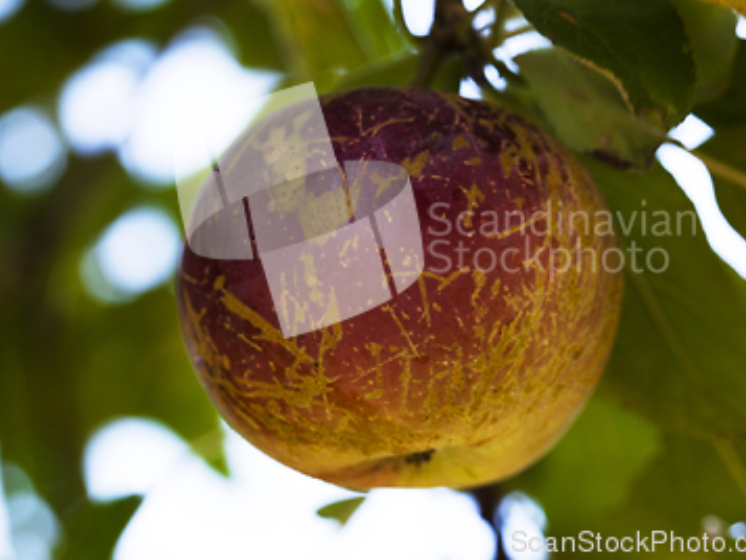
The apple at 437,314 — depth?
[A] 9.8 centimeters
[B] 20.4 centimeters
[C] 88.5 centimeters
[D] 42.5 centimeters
B
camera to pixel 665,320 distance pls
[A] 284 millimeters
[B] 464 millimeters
A
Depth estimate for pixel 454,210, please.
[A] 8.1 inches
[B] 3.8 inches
A
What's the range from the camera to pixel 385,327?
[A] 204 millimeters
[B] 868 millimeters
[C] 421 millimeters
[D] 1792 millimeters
A
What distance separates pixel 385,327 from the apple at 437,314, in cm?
0.9 centimeters.
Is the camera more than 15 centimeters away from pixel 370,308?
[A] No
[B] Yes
B
